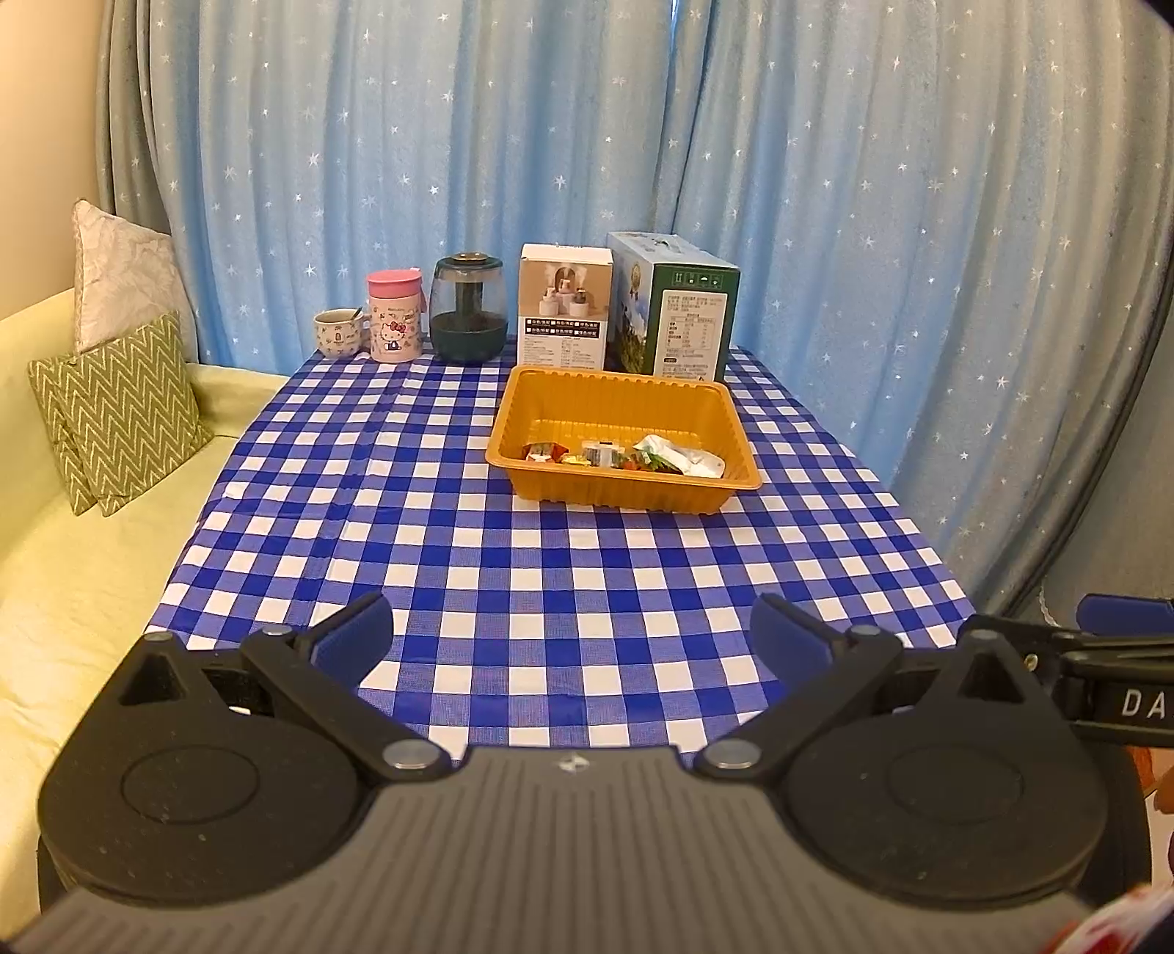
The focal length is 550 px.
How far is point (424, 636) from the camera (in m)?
0.414
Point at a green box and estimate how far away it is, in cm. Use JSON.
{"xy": [674, 296], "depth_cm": 69.7}
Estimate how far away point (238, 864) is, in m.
0.036
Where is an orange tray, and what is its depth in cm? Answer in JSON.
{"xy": [560, 405], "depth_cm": 69.5}
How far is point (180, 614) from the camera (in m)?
0.385
